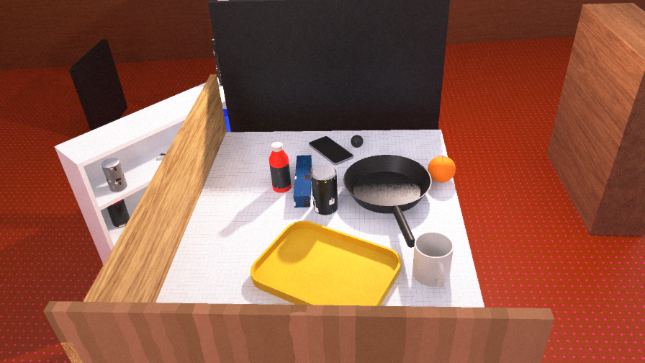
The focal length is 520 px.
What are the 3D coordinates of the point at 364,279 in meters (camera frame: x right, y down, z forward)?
(0.096, 0.222, 1.180)

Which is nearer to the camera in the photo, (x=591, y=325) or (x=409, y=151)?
(x=409, y=151)

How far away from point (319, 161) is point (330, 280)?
496mm

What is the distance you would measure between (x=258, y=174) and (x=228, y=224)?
0.757ft

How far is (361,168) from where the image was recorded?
4.923 feet

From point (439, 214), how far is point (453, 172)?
0.149 metres

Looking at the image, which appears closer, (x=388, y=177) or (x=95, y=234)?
(x=388, y=177)

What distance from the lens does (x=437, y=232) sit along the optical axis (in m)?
1.167

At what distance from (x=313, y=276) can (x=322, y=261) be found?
5.3 cm

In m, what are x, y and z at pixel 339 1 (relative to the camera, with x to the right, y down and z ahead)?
(0.052, -0.557, 1.601)

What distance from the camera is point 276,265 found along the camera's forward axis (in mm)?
1229

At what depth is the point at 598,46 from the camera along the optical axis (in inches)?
96.52

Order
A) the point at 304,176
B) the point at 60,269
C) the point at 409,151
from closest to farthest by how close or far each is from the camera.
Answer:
1. the point at 304,176
2. the point at 409,151
3. the point at 60,269

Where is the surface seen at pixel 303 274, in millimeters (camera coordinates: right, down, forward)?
(-44, 215, 1202)

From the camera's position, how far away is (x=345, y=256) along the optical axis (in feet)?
4.079

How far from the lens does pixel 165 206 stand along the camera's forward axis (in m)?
1.222

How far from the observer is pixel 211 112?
1.590 m

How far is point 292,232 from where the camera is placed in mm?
1321

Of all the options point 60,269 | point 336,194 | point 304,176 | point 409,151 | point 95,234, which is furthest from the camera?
point 60,269

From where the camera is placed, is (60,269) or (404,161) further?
(60,269)

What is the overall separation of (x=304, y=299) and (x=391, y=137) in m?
0.736

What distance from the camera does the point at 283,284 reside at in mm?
1178

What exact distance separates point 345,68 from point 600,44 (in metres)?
1.439
